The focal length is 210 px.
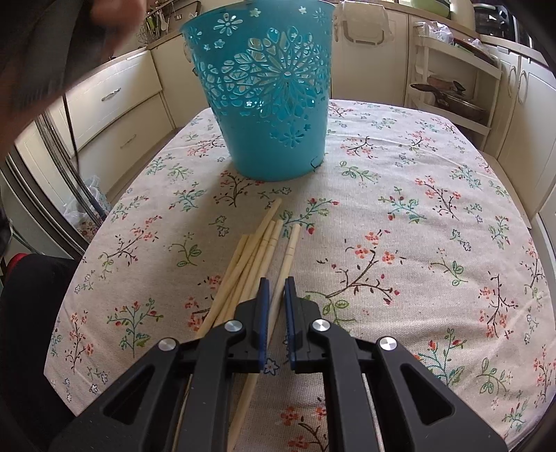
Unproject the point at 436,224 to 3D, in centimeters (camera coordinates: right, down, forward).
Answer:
(13.2, -0.8, 14.3)

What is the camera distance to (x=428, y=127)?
0.818ft

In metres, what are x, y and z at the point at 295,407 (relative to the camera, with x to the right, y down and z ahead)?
(0.009, 0.090, 0.083)

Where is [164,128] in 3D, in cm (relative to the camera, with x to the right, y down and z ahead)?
(-81.4, -75.0, 124.2)

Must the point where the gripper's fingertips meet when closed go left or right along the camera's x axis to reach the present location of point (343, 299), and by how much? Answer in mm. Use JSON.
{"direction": "right", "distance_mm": 38}

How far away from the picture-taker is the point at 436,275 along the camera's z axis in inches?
4.62

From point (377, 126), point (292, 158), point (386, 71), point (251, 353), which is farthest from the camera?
point (386, 71)

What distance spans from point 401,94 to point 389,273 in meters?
1.051

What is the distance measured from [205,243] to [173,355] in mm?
111

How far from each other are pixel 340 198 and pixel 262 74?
0.381 ft

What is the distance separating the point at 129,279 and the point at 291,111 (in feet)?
0.615

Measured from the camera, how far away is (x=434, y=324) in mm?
96

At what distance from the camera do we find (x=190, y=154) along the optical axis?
0.256m

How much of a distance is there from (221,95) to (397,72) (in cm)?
100.4

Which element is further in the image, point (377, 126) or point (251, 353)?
point (377, 126)

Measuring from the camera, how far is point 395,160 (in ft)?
0.660

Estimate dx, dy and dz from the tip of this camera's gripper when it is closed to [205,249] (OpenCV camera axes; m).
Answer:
(-0.057, -0.024, 0.029)

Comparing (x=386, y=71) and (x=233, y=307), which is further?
(x=386, y=71)

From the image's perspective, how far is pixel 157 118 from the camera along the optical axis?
114.0 centimetres

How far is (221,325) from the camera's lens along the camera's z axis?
0.078 m

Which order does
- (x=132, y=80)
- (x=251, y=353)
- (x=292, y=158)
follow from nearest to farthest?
(x=251, y=353) → (x=292, y=158) → (x=132, y=80)

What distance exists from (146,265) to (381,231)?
0.621 feet

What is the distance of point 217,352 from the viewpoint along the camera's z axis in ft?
0.207

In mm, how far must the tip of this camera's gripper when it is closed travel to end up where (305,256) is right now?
31

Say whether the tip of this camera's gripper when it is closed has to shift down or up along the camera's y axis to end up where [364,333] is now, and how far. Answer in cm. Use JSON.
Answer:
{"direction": "down", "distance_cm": 2.0}

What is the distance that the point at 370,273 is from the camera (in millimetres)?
129

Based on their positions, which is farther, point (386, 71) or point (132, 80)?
point (132, 80)
